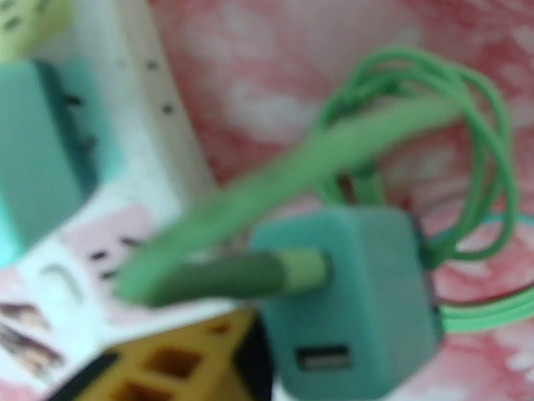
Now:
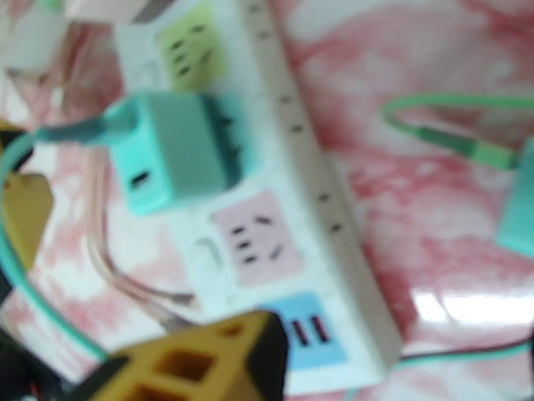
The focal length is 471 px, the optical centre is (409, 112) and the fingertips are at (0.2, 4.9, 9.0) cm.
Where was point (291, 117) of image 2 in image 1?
[160, 92]
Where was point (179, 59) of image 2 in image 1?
[6, 5]
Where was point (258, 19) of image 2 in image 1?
out of view
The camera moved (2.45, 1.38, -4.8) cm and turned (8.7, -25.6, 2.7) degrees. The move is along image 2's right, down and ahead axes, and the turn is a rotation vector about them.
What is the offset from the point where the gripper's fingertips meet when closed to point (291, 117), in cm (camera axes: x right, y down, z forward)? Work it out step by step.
In image 1: (160, 92)
Lens distortion: too large to triangulate
Depth ≈ 18.1 cm
Right of the camera = (x − centre x) × depth / focal length = (291 − 409) × 18.1 / 471 = -4.5 cm
Down from the camera = (y − centre y) × depth / focal length = (117 − 112) × 18.1 / 471 = 0.2 cm
Offset = (right, down, depth) − fingertips = (-4.5, 0.2, 18.1) − (0.2, 4.9, 9.0) = (-4.7, -4.7, 9.1) cm
Is that point where the fingertips would close? no
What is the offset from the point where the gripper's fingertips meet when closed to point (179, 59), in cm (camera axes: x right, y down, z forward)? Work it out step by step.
In image 1: (6, 5)
Lens distortion: too large to triangulate
Depth ≈ 18.3 cm
Right of the camera ≈ -9.9 cm
Down from the camera ≈ -2.3 cm
Offset = (right, down, depth) − fingertips = (-9.9, -2.3, 18.3) − (0.2, 4.9, 9.0) = (-10.1, -7.2, 9.3) cm
Is that point where the fingertips would close? no
